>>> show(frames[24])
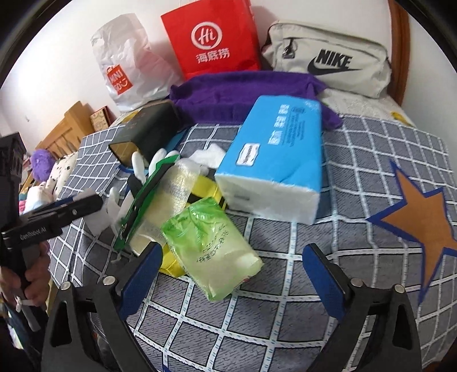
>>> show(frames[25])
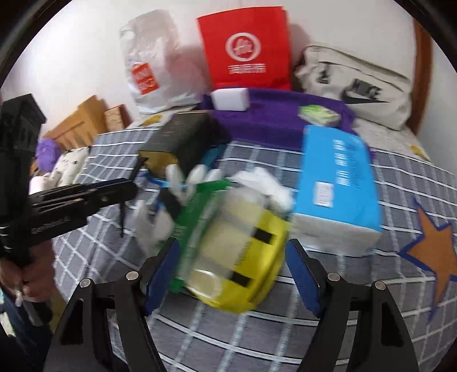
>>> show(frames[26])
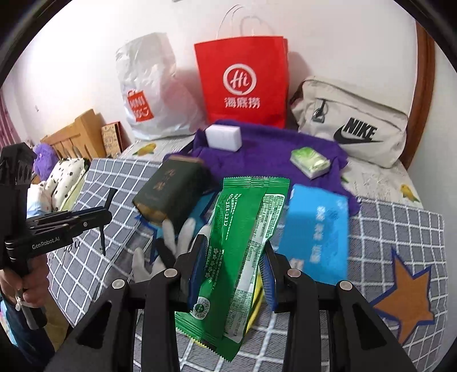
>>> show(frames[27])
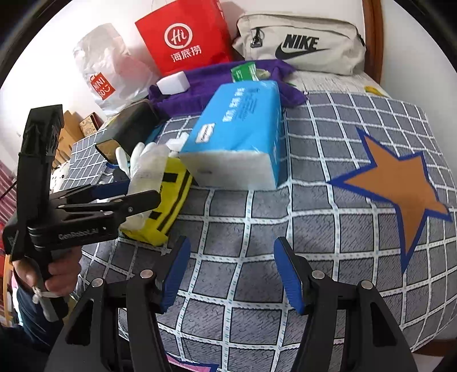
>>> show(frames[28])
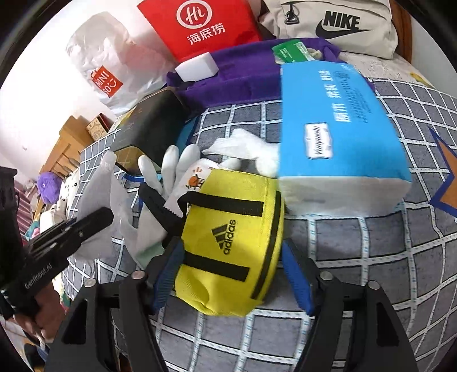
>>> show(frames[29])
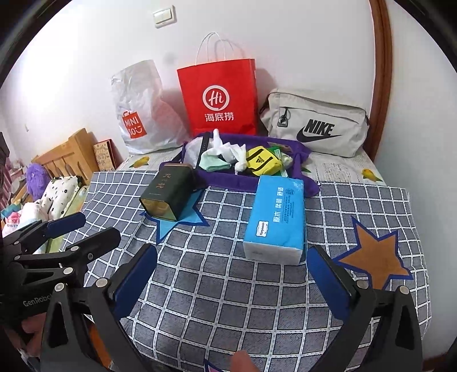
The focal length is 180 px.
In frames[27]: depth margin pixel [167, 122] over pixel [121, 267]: 139 mm
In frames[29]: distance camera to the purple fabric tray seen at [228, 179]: 388 mm
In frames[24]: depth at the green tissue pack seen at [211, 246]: 127 mm
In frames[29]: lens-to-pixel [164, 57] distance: 489 mm
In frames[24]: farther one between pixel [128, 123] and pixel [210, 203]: pixel [128, 123]
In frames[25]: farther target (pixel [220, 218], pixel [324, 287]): pixel [220, 218]
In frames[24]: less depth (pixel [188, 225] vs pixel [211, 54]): pixel [188, 225]
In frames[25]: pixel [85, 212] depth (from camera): 95 mm
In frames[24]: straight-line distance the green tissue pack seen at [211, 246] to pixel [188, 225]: 25 mm
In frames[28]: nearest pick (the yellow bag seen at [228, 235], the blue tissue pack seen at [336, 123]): the blue tissue pack
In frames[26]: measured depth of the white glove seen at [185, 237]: 246 mm
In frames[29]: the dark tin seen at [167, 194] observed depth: 323 mm
